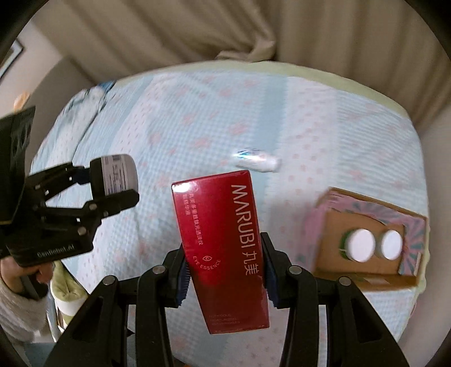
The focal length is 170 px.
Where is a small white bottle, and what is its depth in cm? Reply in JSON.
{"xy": [258, 161], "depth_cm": 39.5}
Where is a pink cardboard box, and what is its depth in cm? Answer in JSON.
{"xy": [339, 235], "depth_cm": 31.3}
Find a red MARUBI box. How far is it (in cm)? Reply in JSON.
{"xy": [223, 248], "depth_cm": 8.8}
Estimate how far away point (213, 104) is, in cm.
49.4
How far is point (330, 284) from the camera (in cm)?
6.5
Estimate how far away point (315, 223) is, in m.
0.341
